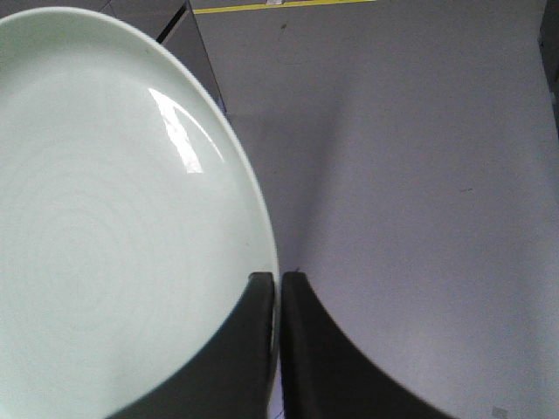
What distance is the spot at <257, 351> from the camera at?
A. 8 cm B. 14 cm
A
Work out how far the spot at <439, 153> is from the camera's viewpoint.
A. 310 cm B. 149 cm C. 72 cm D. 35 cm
B
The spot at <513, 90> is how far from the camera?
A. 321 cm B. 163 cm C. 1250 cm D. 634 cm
B
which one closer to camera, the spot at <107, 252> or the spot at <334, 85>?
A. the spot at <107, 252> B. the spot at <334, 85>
A
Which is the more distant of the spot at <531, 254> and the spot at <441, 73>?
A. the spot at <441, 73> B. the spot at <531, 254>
A
